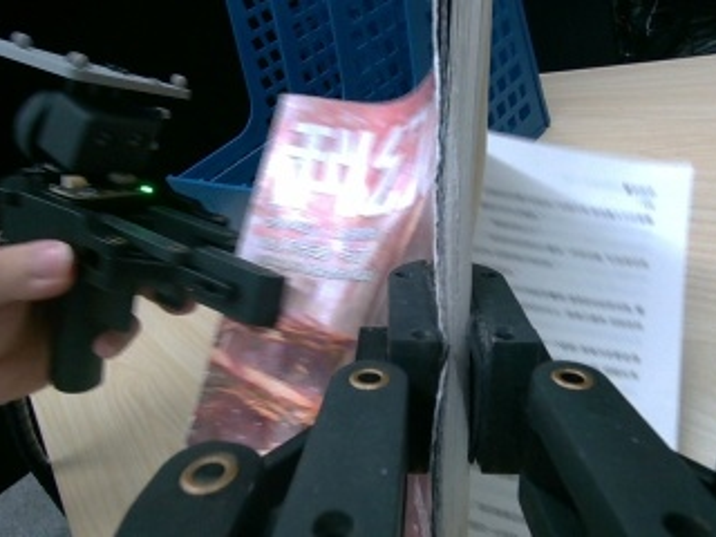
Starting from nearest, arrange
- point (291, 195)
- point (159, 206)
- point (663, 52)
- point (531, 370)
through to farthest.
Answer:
point (531, 370) < point (291, 195) < point (159, 206) < point (663, 52)

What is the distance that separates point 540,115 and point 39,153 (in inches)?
14.79

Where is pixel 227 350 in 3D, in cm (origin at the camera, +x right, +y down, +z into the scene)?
(-5.7, 3.6, 21.7)

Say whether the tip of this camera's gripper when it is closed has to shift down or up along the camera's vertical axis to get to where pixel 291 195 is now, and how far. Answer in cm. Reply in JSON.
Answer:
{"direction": "up", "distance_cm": 3.8}

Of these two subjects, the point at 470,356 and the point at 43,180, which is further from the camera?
the point at 43,180

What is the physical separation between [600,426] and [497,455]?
0.92 inches

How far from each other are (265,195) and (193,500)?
17.5 centimetres

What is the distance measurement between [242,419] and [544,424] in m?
0.168

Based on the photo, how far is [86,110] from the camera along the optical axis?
0.218 m

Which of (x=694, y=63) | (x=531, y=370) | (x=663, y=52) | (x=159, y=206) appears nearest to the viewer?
(x=531, y=370)

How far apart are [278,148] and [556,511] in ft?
0.616

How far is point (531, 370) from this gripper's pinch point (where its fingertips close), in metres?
0.039

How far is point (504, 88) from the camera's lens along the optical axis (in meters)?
0.389

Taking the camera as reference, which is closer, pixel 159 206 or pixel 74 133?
pixel 74 133

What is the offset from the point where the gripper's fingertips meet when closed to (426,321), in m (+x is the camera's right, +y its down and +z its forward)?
(-0.006, 0.002, -0.029)

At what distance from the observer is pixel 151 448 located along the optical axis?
0.324 meters

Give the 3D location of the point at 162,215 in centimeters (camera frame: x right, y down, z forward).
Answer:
(-9.3, -2.5, 24.0)

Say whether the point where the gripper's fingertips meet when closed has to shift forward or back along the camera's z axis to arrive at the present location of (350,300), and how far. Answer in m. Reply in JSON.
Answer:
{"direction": "forward", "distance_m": 0.089}

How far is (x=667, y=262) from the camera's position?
0.191m

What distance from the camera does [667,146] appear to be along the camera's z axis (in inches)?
13.21

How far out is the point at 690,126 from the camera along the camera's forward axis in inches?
13.49

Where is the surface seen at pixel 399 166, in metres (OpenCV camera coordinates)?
(0.017, -0.042, 0.202)

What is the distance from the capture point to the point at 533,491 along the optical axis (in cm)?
7.0

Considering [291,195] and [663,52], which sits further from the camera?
[663,52]

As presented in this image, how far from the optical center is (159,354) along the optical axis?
0.412 metres

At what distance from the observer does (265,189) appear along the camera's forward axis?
21.8 cm

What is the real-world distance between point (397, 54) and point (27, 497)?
1.440 metres
